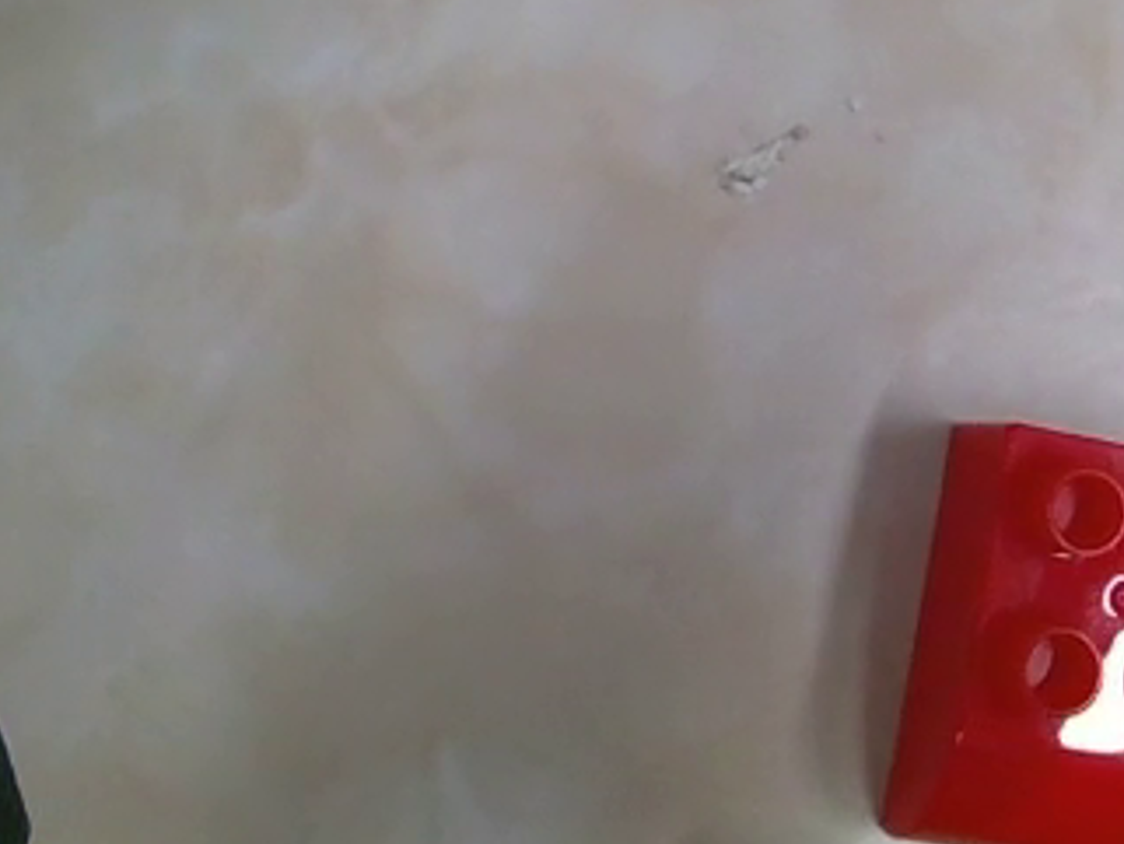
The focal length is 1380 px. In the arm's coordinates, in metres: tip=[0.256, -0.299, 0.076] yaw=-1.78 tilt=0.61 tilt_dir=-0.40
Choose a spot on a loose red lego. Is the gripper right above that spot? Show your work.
Loose red lego: at (1080, 653)
Where the gripper would land: (610, 662)
Error right in the image ≈ 0.047 m
Error up in the image ≈ 0.003 m
Image right, in the arm's axes = (cos(yaw), sin(yaw)) = (cos(-1.78), sin(-1.78)) = (-0.208, -0.978)
Image up, in the arm's axes = (-sin(yaw), cos(yaw)) = (0.978, -0.208)
Move = error right * image right + error up * image up = 0.047 * (-0.208, -0.978) + 0.003 * (0.978, -0.208) = (-0.007, -0.047) m
Target = tip + move = (0.256, -0.299) + (-0.007, -0.047) = (0.249, -0.346) m
Length of the move = sqrt((-0.007)^2 + (-0.047)^2) = 0.048 m
Lined up (within 0.02 m)? 0.048 >= 0.02, so no
